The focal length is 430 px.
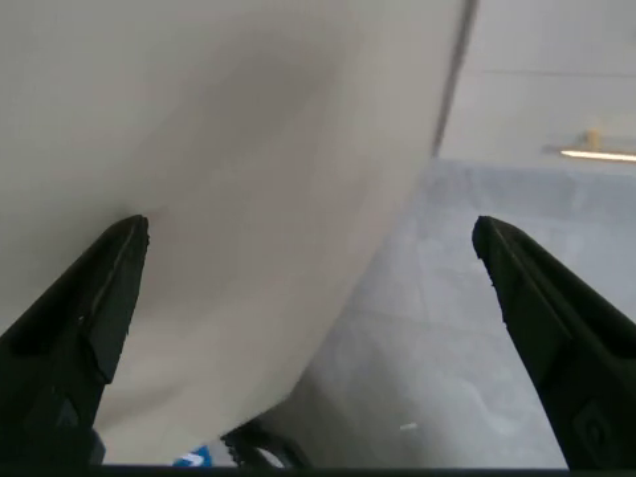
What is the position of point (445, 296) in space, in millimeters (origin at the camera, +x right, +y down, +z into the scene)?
(196, 89, 690)

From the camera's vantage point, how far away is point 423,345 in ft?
2.20

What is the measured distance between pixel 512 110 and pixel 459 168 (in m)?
0.27

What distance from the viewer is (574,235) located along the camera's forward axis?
0.70 meters

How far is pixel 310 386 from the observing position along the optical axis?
68.1cm

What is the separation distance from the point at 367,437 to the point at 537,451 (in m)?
0.23

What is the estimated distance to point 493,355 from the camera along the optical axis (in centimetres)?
65.5

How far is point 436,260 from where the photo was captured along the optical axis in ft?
2.34

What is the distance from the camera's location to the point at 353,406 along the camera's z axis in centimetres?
65.9

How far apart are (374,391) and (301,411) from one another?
118 millimetres

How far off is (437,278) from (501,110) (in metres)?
0.30

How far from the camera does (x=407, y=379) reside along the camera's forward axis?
2.163 ft

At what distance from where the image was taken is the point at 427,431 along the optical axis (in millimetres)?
638

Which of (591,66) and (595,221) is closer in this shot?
(591,66)

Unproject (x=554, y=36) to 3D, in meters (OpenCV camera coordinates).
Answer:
(0.193, -0.166, 0.369)

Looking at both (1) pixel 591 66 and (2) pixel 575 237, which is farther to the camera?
(2) pixel 575 237

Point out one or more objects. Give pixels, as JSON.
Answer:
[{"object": "pale door panel", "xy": [191, 172]}]
